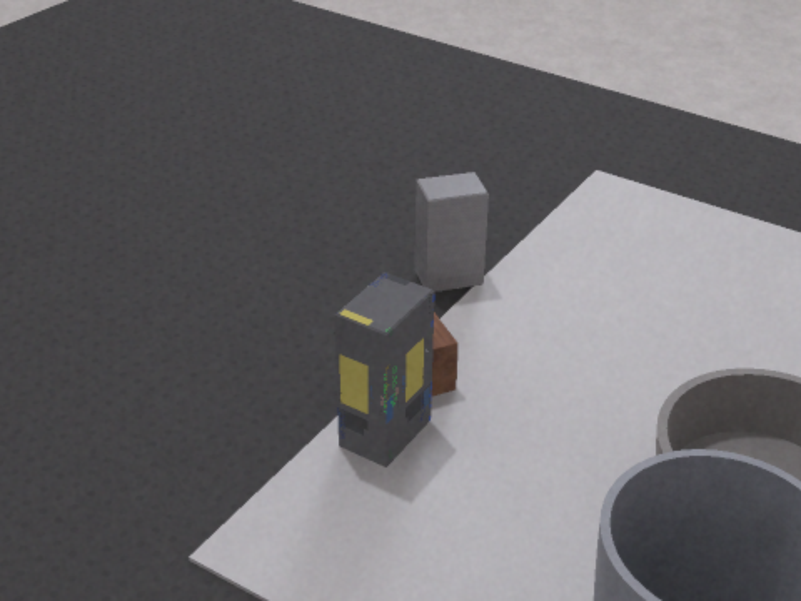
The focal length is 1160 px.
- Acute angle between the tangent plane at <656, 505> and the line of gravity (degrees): 3 degrees
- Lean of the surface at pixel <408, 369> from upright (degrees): 0 degrees
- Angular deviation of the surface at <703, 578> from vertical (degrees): 4 degrees
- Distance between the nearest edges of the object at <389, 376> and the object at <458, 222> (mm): 88 mm
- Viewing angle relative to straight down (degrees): 54 degrees
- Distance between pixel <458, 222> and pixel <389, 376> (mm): 136 mm
